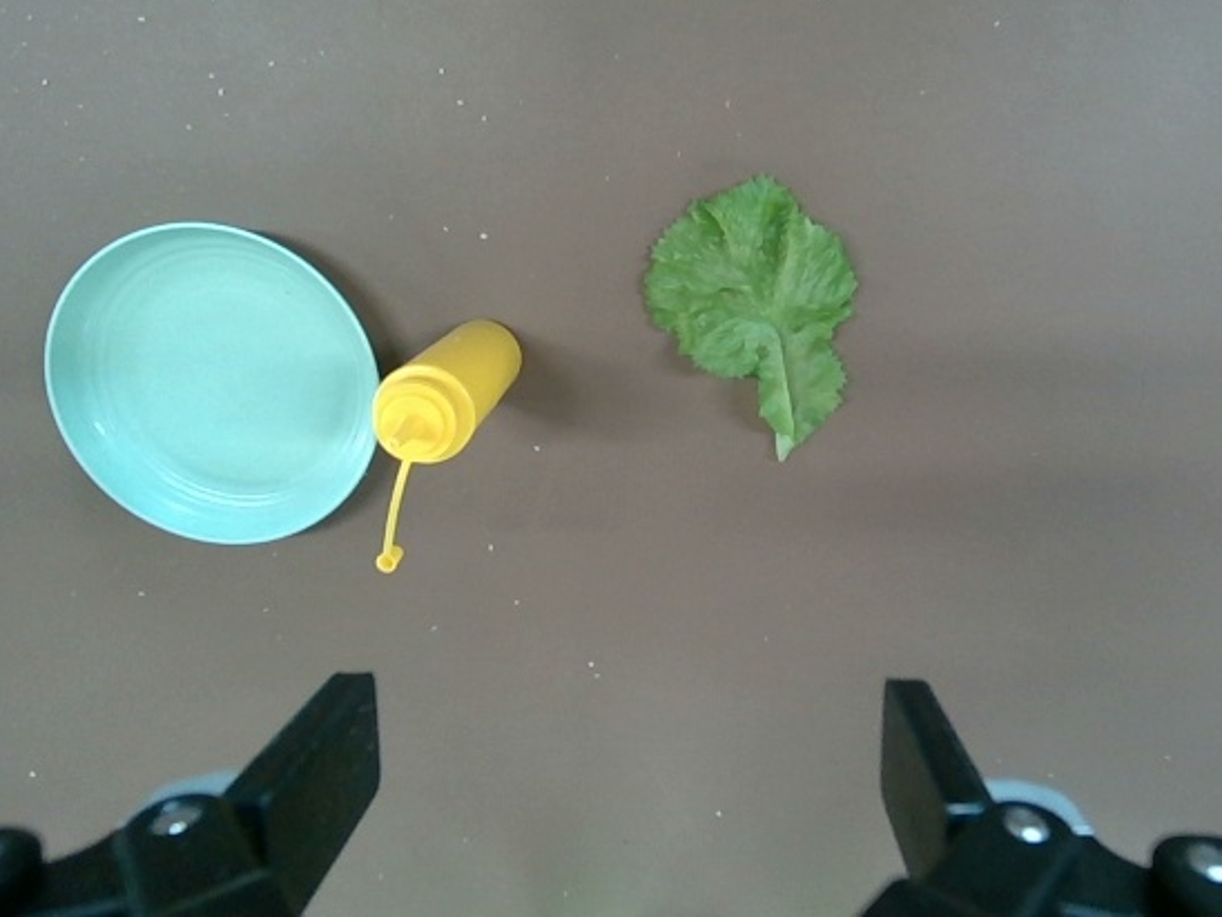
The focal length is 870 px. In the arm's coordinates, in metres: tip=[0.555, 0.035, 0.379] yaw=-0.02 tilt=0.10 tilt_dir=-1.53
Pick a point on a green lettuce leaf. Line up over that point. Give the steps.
Green lettuce leaf: at (750, 282)
Where the gripper would land: (667, 348)
Offset right in the image: about 0.051 m
Offset up in the image: about 0.041 m
Image right, in the arm's axes = (cos(yaw), sin(yaw)) = (cos(-0.02), sin(-0.02)) = (1.000, -0.020)
Image up, in the arm's axes = (-sin(yaw), cos(yaw)) = (0.020, 1.000)
Move = offset right * image right + offset up * image up = 0.051 * (1.000, -0.020) + 0.041 * (0.020, 1.000) = (0.052, 0.040) m
Target = tip + move = (0.555, 0.035) + (0.052, 0.040) = (0.607, 0.075) m
Distance to move = sqrt(0.052^2 + 0.040^2) = 0.066 m
Lined up before moving (within 0.02 m)? 0.066 >= 0.02, so no
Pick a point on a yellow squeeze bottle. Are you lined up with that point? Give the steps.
Yellow squeeze bottle: at (433, 402)
Where the gripper would land: (667, 348)
Offset right in the image: about -0.102 m
Offset up in the image: about 0.004 m
Image right, in the arm's axes = (cos(yaw), sin(yaw)) = (cos(-0.02), sin(-0.02)) = (1.000, -0.020)
Image up, in the arm's axes = (-sin(yaw), cos(yaw)) = (0.020, 1.000)
Move = offset right * image right + offset up * image up = -0.102 * (1.000, -0.020) + 0.004 * (0.020, 1.000) = (-0.102, 0.006) m
Target = tip + move = (0.555, 0.035) + (-0.102, 0.006) = (0.453, 0.041) m
Distance to move = sqrt((-0.102)^2 + 0.006^2) = 0.102 m
Lined up (within 0.02 m)? 0.102 >= 0.02, so no
